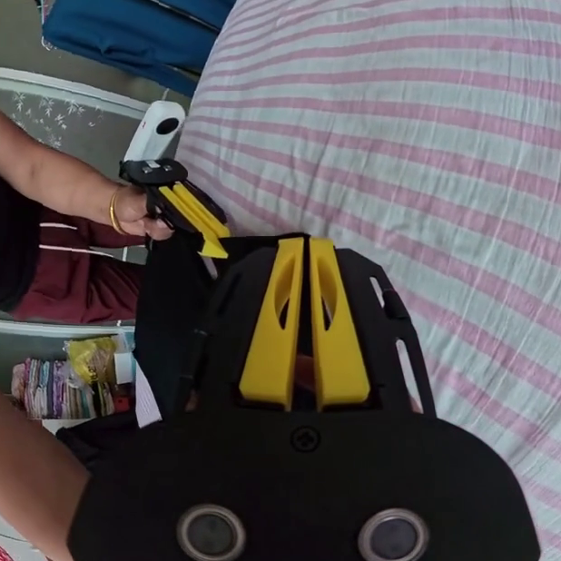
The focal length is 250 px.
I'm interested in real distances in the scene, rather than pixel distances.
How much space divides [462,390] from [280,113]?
1.305 ft

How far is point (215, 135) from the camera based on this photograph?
48.4cm

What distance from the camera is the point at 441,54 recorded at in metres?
0.144

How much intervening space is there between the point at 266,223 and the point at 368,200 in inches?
6.32

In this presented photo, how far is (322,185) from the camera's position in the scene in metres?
0.270

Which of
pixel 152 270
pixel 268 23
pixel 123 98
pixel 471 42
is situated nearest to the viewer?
pixel 471 42

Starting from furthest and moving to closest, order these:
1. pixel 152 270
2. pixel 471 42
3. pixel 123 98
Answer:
pixel 123 98 > pixel 152 270 > pixel 471 42

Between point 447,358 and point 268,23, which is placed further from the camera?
point 268,23

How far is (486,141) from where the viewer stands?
5.36 inches

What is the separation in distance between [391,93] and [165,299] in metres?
0.637

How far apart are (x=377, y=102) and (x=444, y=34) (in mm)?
105

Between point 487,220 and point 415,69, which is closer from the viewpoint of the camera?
point 487,220

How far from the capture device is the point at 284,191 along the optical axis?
31.8 centimetres

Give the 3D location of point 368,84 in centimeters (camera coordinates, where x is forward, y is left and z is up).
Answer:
(21.1, -9.1, 20.9)

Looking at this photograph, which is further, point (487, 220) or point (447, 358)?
point (447, 358)

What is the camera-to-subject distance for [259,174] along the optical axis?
14.16 inches

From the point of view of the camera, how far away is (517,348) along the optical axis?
0.131m

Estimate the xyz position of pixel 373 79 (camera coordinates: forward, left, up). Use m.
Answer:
(0.204, -0.096, 0.212)

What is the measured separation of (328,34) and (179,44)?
94.1 cm

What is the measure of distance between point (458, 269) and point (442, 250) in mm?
21

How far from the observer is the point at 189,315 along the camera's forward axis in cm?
52.2

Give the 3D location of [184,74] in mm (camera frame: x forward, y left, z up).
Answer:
(876, 469, 905)

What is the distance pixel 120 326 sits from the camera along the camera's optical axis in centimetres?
234.5
